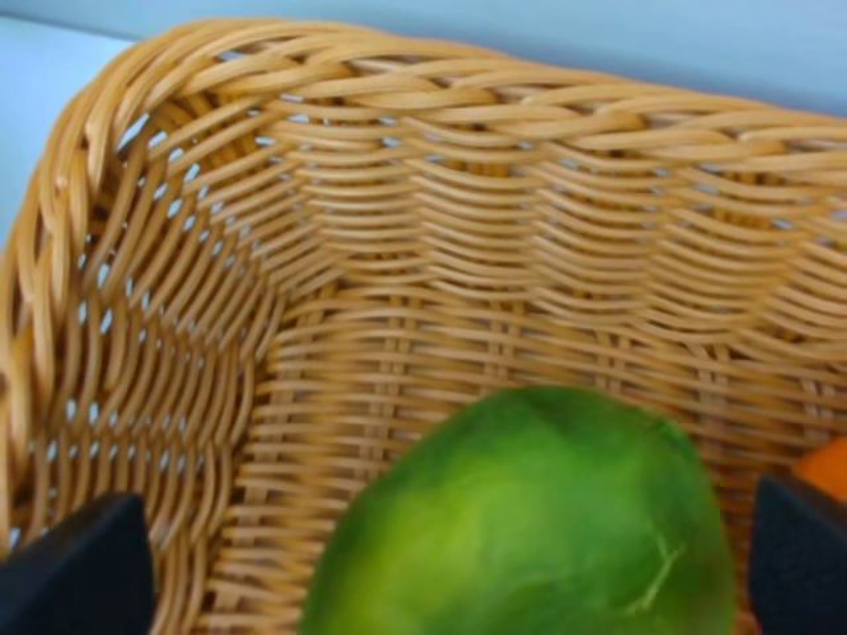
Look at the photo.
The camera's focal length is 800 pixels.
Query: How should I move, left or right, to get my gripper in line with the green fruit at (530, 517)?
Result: right
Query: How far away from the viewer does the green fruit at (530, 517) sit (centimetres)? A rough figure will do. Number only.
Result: 12
